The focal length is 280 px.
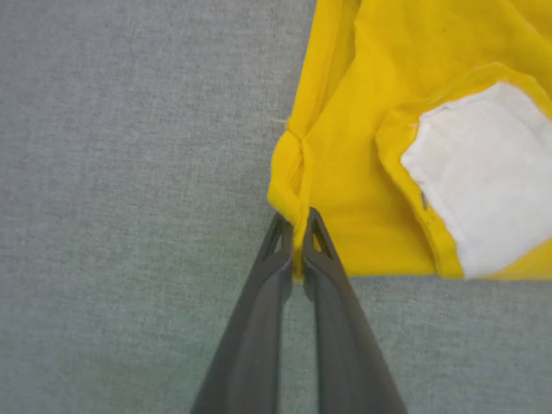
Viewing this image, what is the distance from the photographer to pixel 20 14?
0.490 ft

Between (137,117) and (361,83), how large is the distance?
4.27 inches

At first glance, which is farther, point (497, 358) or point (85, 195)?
point (85, 195)

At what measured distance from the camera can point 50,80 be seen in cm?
14.4

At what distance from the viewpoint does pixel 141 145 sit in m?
0.137

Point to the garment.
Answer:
(369, 172)

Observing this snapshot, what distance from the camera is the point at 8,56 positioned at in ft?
0.479

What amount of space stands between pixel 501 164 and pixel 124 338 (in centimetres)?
18.3

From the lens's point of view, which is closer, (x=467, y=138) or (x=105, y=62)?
(x=467, y=138)

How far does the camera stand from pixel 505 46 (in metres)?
0.118

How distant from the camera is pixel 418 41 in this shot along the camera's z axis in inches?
4.86

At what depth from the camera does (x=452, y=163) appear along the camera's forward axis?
4.47 inches

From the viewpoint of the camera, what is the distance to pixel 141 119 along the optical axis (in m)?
0.138

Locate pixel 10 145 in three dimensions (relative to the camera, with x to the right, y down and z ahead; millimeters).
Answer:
(-137, -31, 143)

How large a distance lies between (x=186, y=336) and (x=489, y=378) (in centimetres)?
13.4

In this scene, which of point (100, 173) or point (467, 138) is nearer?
point (467, 138)

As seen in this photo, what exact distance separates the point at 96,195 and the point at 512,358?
203 millimetres

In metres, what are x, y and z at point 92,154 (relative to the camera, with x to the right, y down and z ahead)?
(-0.090, -0.026, 0.138)
